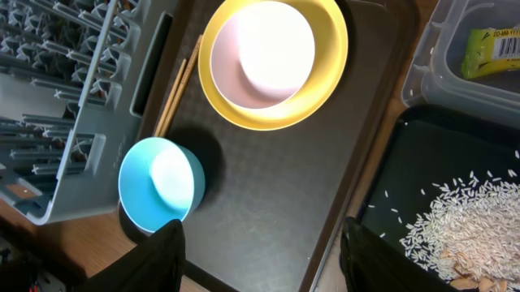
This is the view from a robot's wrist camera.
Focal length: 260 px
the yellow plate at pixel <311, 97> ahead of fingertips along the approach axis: 229 mm
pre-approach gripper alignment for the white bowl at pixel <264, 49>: Right: 7 mm, up: 43 mm
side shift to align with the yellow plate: Right: 61 mm
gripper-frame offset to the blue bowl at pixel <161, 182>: Left: 141 mm, down: 138 mm, forward: 251 mm
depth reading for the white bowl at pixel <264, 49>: 326 mm
